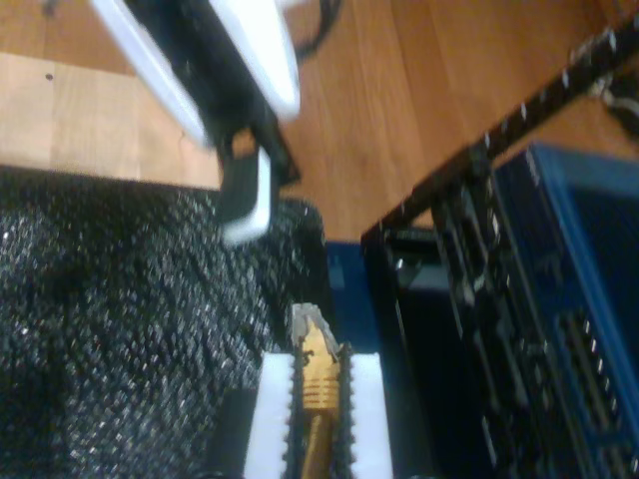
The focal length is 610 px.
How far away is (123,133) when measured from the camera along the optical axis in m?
0.682

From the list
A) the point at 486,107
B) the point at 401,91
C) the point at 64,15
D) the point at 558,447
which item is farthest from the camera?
the point at 486,107

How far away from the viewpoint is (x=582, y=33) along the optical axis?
9.854ft

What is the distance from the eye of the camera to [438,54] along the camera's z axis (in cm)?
237.2

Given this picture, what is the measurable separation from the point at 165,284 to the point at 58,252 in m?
0.088

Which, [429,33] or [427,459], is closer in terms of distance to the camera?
[427,459]

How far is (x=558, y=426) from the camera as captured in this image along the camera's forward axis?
0.454m

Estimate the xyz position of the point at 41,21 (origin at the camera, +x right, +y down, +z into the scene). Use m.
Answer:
(-0.767, -0.581, 1.644)

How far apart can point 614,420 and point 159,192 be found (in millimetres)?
411

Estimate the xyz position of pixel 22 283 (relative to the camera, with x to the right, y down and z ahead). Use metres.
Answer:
(-0.234, 0.036, 0.472)

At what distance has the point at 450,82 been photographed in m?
2.343

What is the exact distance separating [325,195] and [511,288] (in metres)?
1.336

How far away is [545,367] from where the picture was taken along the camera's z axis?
1.533ft

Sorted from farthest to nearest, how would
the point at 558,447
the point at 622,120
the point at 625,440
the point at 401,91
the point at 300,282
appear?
the point at 622,120
the point at 401,91
the point at 300,282
the point at 558,447
the point at 625,440

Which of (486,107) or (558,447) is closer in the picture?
(558,447)

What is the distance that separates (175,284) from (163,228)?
53mm

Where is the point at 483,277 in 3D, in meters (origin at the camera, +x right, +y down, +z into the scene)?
(0.133, 0.034, 0.518)

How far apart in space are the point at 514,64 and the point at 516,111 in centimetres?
228.8

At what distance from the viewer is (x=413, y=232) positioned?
68.5cm

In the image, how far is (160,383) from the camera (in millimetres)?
497

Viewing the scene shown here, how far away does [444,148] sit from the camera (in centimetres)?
216.9

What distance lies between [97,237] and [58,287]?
0.053m
